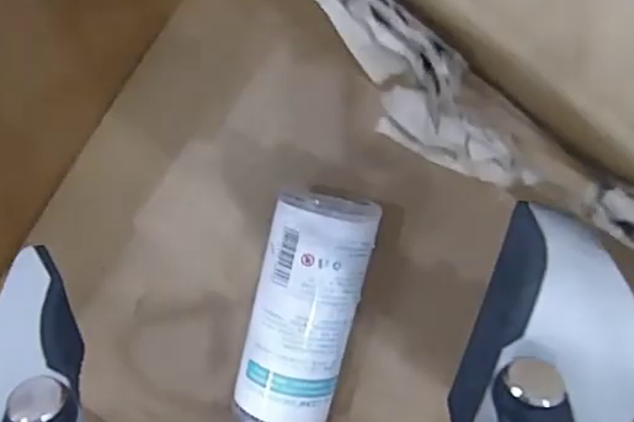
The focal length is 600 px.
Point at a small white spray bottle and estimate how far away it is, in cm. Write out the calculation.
Pixel: (303, 329)
Opposite edges: (244, 344), (340, 367)
Span in pixels = sqrt((340 - 244)^2 + (367 - 344)^2) = 99 px
True span ≈ 3.8 cm
Distance = focal length * true span / span in pixels = 600 * 3.8 / 99 = 23.0 cm
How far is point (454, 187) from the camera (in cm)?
23.7
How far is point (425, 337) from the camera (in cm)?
24.6
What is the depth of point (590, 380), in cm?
8.4
